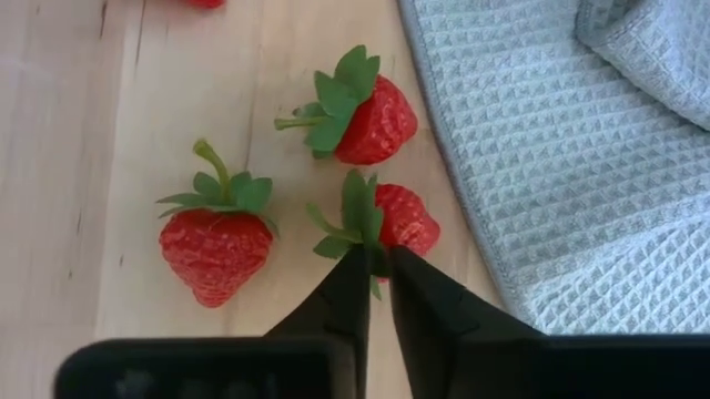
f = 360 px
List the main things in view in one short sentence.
Red strawberries with green leaves, a textured cloth, a pale wooden surface and a dark gripper are in view.
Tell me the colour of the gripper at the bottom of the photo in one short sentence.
The gripper is black.
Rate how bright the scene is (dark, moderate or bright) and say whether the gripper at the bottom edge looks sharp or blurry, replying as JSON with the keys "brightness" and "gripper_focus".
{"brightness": "bright", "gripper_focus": "blurry"}
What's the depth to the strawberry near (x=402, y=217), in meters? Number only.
0.117
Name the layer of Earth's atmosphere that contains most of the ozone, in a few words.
The stratosphere
